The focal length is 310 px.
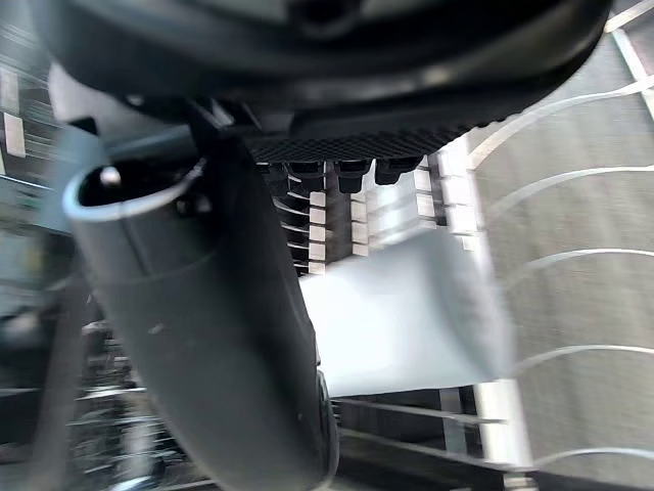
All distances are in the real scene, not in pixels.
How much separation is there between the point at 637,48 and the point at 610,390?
0.539 meters

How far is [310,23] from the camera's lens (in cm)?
4.3

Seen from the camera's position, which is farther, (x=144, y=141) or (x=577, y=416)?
(x=577, y=416)

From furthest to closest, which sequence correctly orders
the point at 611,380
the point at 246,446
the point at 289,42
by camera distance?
1. the point at 611,380
2. the point at 246,446
3. the point at 289,42

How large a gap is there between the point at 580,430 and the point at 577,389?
56mm

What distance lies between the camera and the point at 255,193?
64 millimetres

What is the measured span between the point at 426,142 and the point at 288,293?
0.051 m

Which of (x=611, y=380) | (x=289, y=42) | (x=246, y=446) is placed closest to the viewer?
(x=289, y=42)

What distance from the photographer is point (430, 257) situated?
0.401 feet

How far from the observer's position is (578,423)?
17.54 inches

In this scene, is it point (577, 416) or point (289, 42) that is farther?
point (577, 416)

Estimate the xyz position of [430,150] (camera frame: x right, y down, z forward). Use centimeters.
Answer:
(2.7, -2.8, 8.6)

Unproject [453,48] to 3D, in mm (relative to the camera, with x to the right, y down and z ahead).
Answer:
(18, -31, 47)

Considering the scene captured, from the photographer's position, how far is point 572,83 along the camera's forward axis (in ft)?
1.801

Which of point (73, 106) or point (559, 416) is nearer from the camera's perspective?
point (73, 106)

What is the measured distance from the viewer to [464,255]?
0.128 metres

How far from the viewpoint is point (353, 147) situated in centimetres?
8.5

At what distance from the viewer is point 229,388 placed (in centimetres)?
6.1

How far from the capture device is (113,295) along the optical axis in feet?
0.169

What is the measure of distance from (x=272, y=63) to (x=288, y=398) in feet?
0.213

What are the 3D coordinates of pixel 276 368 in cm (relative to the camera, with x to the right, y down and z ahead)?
(-1.2, 2.5, 6.5)

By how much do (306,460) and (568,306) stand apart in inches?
22.21

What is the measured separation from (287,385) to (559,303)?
577mm
